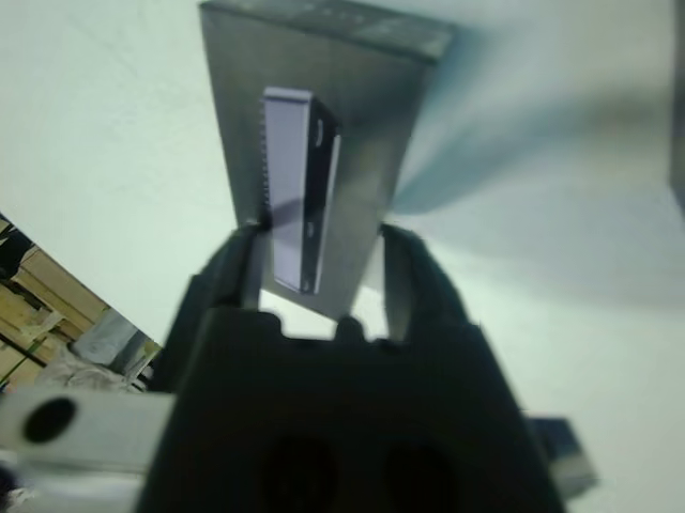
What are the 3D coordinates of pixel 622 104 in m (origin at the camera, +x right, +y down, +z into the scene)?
(0.064, -0.034, 0.066)

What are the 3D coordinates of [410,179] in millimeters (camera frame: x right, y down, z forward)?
(27, -26, 104)

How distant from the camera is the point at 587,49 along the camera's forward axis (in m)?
0.063

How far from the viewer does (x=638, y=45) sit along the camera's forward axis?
5.8 cm

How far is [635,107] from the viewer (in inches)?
2.58

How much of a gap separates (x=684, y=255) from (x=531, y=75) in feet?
0.220

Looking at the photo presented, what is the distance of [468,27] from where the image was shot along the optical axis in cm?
7.0

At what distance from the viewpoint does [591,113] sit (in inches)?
2.76

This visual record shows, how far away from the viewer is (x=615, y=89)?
0.065 metres

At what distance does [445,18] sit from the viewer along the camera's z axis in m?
0.071

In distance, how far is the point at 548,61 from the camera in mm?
67
